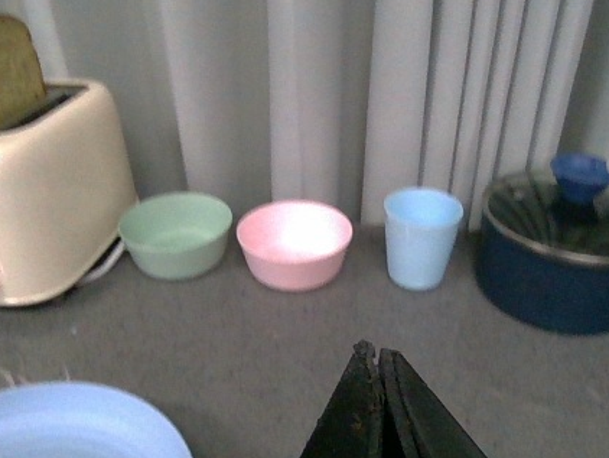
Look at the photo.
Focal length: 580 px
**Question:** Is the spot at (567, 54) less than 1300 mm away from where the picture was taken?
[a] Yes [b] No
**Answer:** a

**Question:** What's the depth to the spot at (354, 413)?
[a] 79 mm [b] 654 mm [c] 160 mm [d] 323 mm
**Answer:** a

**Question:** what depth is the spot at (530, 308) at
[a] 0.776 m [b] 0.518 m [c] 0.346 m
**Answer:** b

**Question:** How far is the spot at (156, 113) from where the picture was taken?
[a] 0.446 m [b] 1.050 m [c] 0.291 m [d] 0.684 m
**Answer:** d

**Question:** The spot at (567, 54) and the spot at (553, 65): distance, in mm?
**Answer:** 17 mm.

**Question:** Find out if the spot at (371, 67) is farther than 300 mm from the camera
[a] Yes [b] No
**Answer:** a

